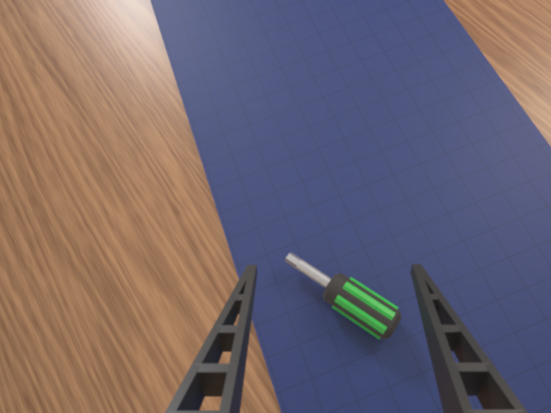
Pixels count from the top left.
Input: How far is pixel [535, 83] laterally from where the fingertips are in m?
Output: right 0.182 metres
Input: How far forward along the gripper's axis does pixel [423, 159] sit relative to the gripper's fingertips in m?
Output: 0.154 metres
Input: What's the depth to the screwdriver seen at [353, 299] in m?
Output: 0.257 metres
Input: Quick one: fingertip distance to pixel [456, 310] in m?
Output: 0.142 metres
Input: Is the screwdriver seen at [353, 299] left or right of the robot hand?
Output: right
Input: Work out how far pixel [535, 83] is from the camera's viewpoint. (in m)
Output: 0.337 metres
